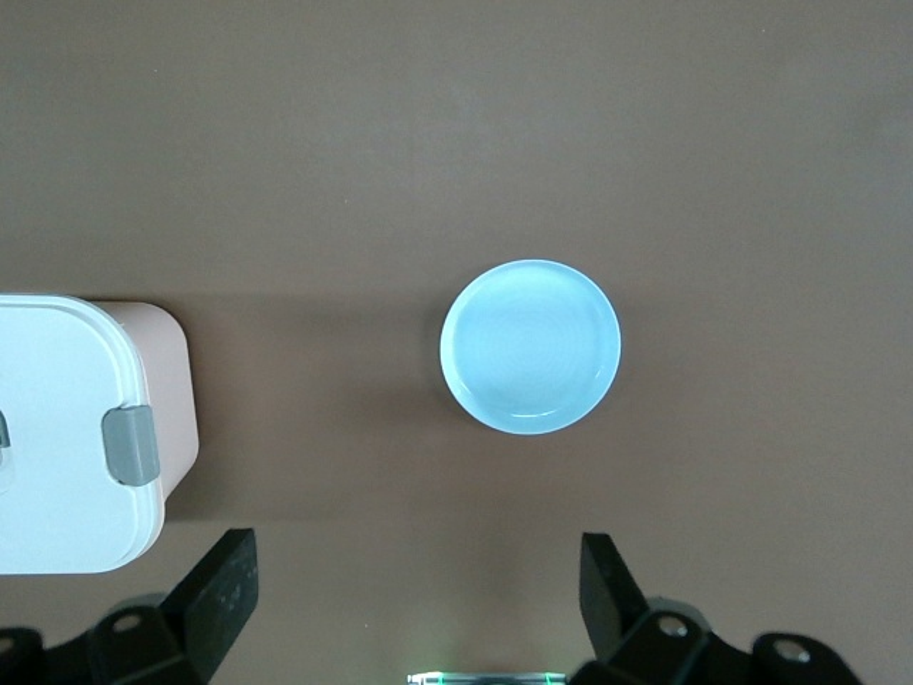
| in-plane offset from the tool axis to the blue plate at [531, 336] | 9 cm right, then 2 cm up |
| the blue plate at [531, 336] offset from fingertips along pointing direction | 42 cm |
